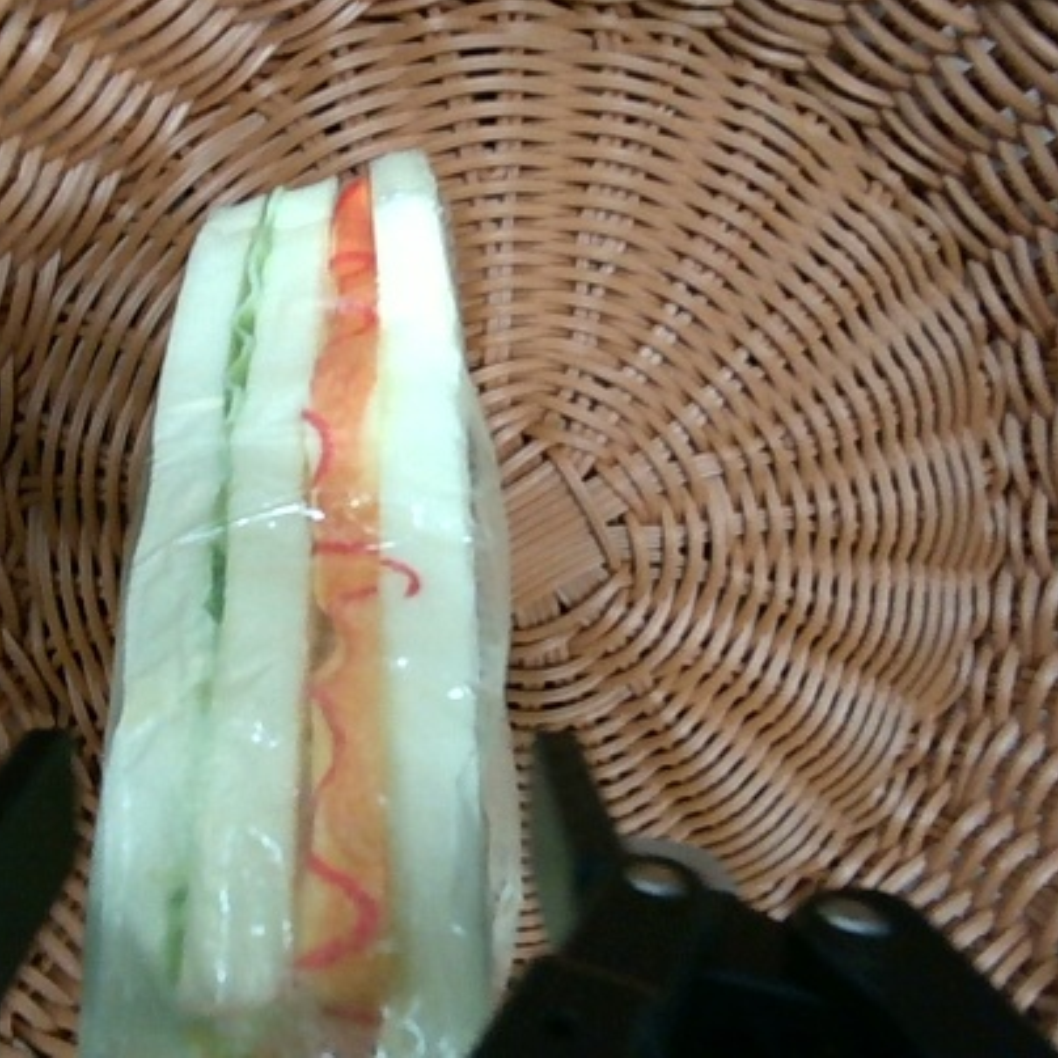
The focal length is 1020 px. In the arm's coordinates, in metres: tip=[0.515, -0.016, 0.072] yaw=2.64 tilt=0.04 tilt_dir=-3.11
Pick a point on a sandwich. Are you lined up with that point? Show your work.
Sandwich: at (323, 640)
Spot straight below the gripper: (308, 768)
Error right in the image ~ 0.003 m
Error up in the image ~ 0.030 m
Image right, in the arm's axes = (cos(yaw), sin(yaw)) = (cos(2.64), sin(2.64)) = (-0.877, 0.481)
Image up, in the arm's axes = (-sin(yaw), cos(yaw)) = (-0.481, -0.877)
Move = error right * image right + error up * image up = 0.003 * (-0.877, 0.481) + 0.030 * (-0.481, -0.877) = (-0.017, -0.025) m
New position = tip + move = (0.515, -0.016) + (-0.017, -0.025) = (0.498, -0.041) m
Length of the move = sqrt((-0.017)**2 + (-0.025)**2) = 0.030 m
Lined up (within 0.02 m)? 0.030 >= 0.02, so no
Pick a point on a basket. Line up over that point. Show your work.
Basket: at (800, 326)
Spot straight below the gripper: (308, 768)
Error right in the image ~ 0.101 m
Error up in the image ~ 0.069 m
Image right, in the arm's axes = (cos(yaw), sin(yaw)) = (cos(2.64), sin(2.64)) = (-0.877, 0.481)
Image up, in the arm's axes = (-sin(yaw), cos(yaw)) = (-0.481, -0.877)
Move = error right * image right + error up * image up = 0.101 * (-0.877, 0.481) + 0.069 * (-0.481, -0.877) = (-0.122, -0.012) m
New position = tip + move = (0.515, -0.016) + (-0.122, -0.012) = (0.393, -0.028) m
Length of the move = sqrt((-0.122)**2 + (-0.012)**2) = 0.123 m
Lined up before the move (within 0.02 m)? 0.123 >= 0.02, so no
